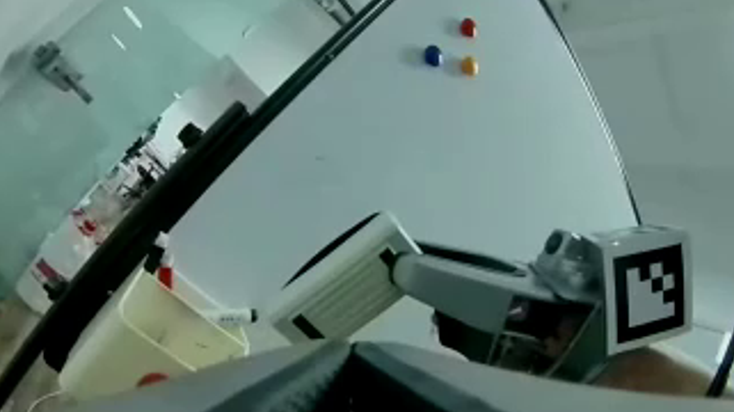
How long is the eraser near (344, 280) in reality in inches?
4.2
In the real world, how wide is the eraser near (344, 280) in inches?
2.2
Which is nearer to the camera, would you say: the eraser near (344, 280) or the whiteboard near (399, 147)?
eraser
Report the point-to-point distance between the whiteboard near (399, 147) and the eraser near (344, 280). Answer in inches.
9.4
